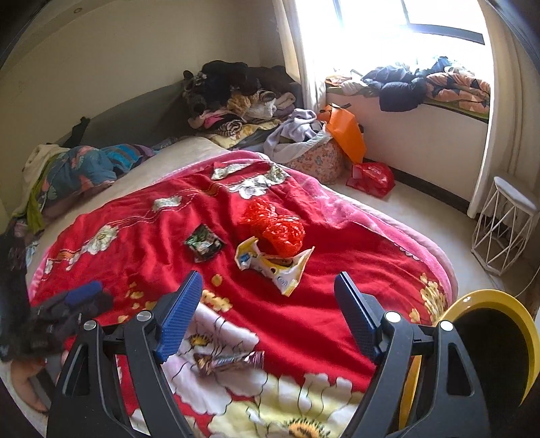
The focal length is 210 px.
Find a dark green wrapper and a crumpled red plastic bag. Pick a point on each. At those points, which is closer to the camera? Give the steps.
Dark green wrapper: pixel (204, 243), depth: about 34.3 cm
Crumpled red plastic bag: pixel (273, 225), depth: about 28.4 cm
Compare the depths: 28.4 < 34.3
Closer to the camera: crumpled red plastic bag
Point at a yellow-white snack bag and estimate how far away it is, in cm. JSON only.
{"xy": [273, 263], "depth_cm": 27.8}
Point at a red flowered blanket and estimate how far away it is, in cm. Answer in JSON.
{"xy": [337, 255], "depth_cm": 29.8}
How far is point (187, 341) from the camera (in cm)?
21.2
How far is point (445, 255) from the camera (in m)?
0.267
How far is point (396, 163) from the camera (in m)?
1.346
